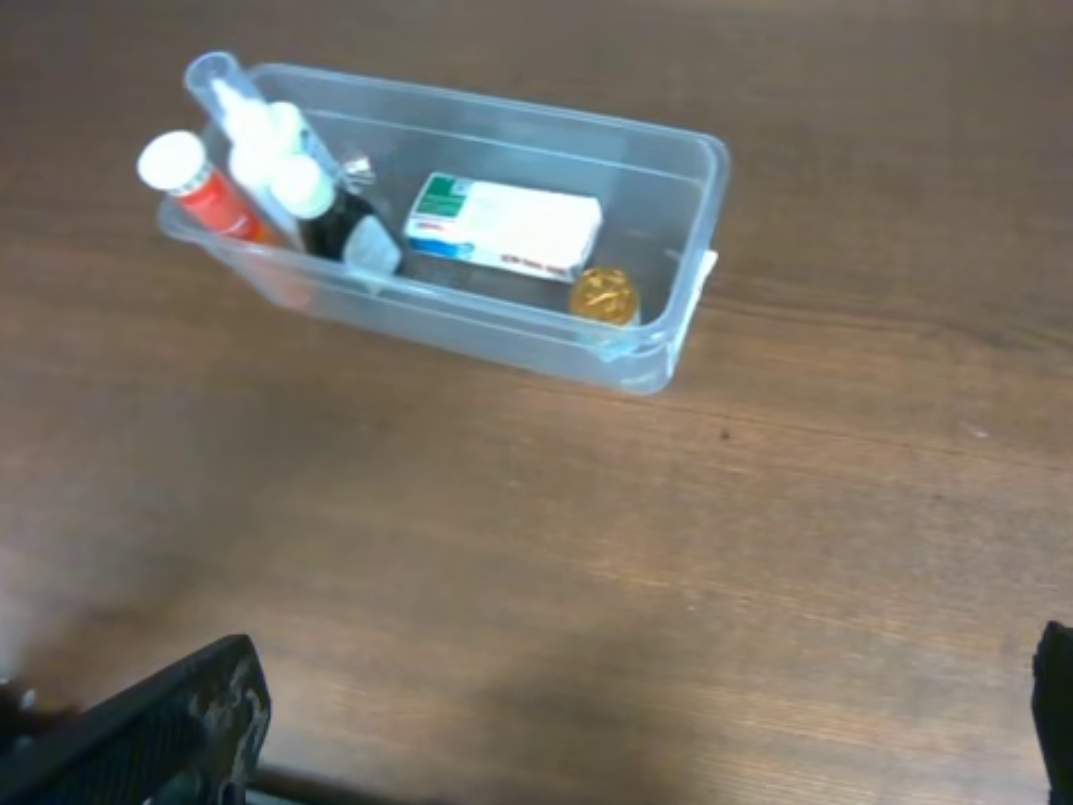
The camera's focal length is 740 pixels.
the white cap at 176,155 aperture needed (cm) = 4
est. distance the white cap at 176,155 to the container at 478,310 (cm) = 18
